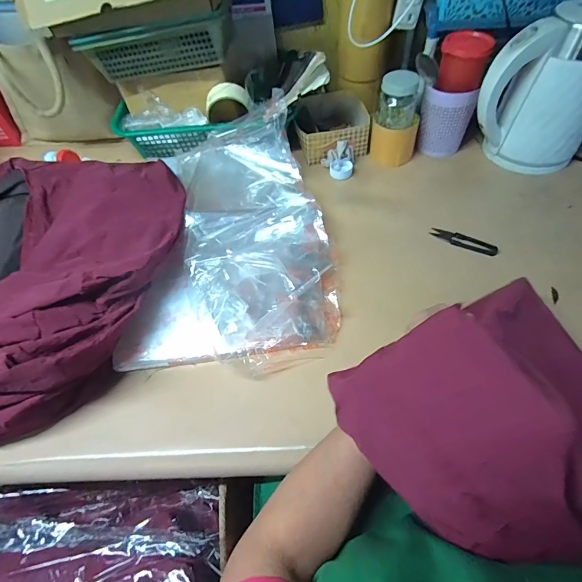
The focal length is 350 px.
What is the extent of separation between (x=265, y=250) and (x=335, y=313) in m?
0.14

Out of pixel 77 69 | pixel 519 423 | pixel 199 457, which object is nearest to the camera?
pixel 519 423

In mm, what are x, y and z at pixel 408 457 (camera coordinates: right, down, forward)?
(77, 109, 222)

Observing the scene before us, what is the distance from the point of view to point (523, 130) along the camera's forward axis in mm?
601

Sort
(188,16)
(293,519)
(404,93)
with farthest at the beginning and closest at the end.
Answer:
1. (404,93)
2. (188,16)
3. (293,519)

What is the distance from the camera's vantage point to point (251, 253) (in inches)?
20.53

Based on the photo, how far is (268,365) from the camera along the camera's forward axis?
17.72 inches

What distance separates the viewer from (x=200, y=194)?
647 millimetres

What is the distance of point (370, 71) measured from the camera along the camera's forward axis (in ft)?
2.31

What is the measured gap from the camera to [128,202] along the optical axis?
532mm

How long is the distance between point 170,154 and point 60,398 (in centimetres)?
49.1

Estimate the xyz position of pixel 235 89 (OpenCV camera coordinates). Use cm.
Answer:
(-9.6, -35.2, 62.7)

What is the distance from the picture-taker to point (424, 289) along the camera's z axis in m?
0.55

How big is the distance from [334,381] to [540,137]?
611 millimetres

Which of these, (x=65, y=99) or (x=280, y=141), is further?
(x=65, y=99)

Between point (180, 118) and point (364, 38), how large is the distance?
1.263 ft

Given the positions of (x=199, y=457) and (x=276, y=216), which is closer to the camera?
(x=199, y=457)

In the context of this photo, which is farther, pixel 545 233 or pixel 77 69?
pixel 77 69

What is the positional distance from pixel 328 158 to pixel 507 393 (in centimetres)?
58.6

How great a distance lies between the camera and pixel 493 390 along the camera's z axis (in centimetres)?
18.2

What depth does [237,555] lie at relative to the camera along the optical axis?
0.28m

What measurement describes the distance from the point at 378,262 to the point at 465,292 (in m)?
0.14

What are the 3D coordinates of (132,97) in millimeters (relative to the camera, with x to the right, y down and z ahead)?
(-293, -358, 666)
